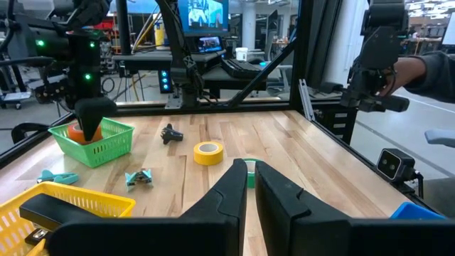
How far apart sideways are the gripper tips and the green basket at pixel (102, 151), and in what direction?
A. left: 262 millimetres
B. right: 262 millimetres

A. left: 262 millimetres

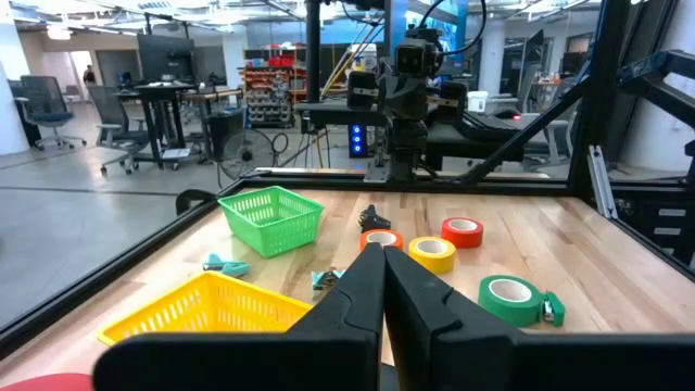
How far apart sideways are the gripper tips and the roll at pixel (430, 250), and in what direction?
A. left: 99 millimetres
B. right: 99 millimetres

B. right: 99 millimetres

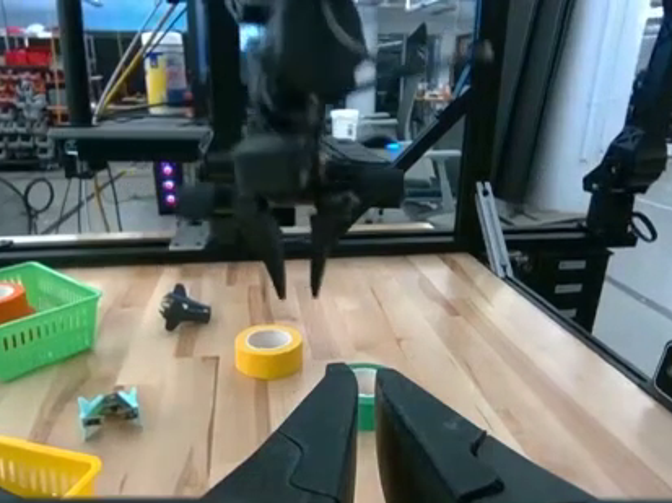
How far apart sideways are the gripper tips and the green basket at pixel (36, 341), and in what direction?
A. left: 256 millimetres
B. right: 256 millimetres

A. left: 256 millimetres

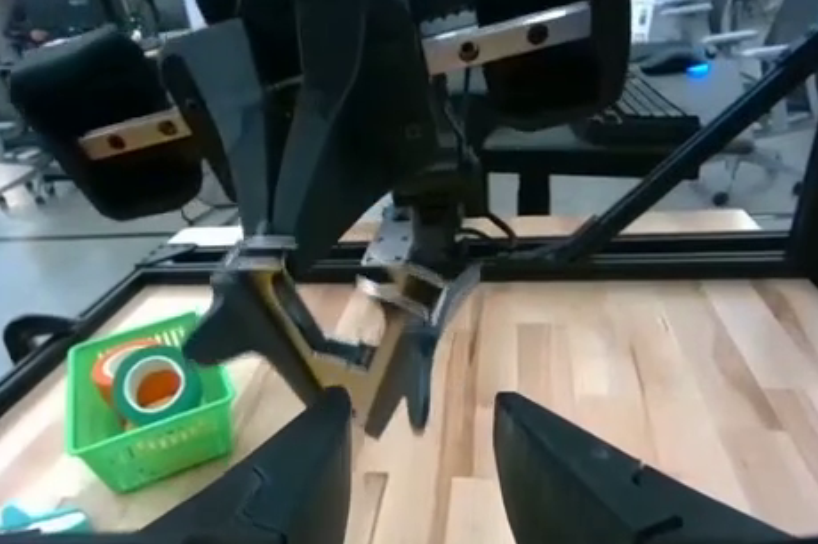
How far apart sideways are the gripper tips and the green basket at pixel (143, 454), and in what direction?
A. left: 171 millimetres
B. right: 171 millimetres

A. left: 171 millimetres

